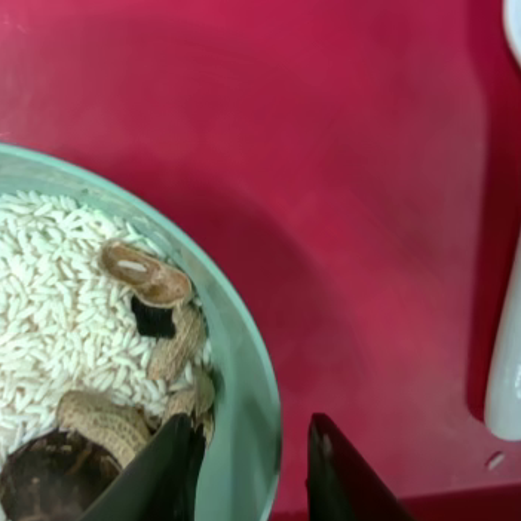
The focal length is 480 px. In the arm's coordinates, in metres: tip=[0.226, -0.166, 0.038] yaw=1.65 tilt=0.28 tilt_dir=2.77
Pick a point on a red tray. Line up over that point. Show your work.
Red tray: pixel (310, 123)
Where the gripper would land: (243, 404)
Offset right in the image ≈ 0.021 m
Offset up in the image ≈ 0.065 m
Image right, in the arm's axes = (cos(yaw), sin(yaw)) = (cos(1.65), sin(1.65)) = (-0.079, 0.997)
Image up, in the arm's axes = (-sin(yaw), cos(yaw)) = (-0.997, -0.079)
Move = offset right × image right + offset up × image up = 0.021 × (-0.079, 0.997) + 0.065 × (-0.997, -0.079) = (-0.066, 0.016) m
New position = tip + move = (0.226, -0.166) + (-0.066, 0.016) = (0.160, -0.150) m
Distance to move = √((-0.066)² + 0.016²) = 0.068 m
Lined up before the move (within 0.02 m)? 0.068 ≥ 0.02, so no
